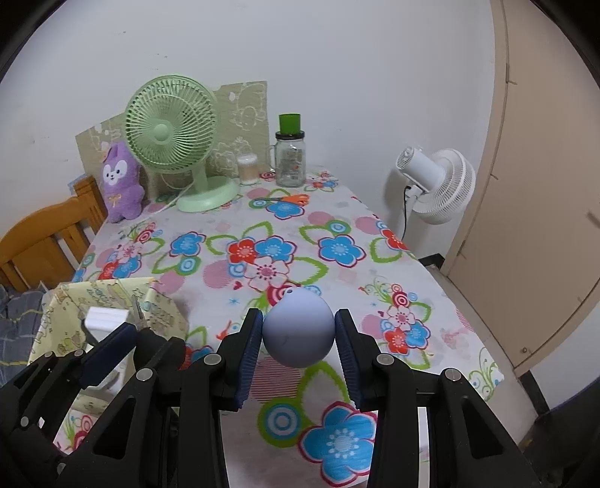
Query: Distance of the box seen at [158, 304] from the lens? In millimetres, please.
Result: 205mm
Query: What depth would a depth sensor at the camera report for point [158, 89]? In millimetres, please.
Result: 279mm
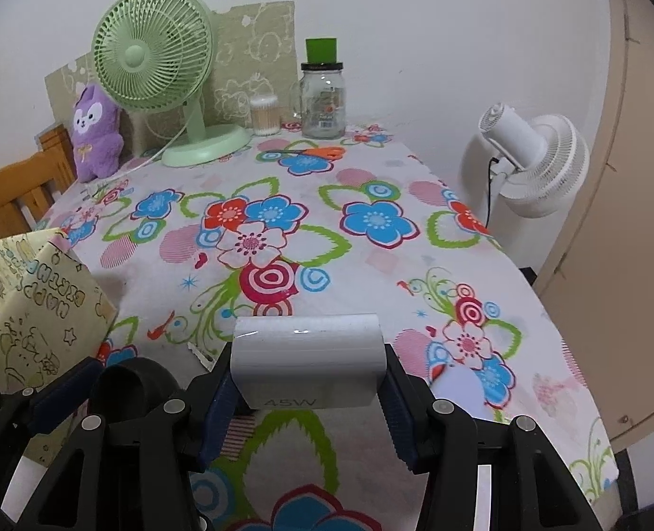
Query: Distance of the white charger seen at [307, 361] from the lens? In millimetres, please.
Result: 96mm
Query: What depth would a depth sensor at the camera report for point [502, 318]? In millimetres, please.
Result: 205mm
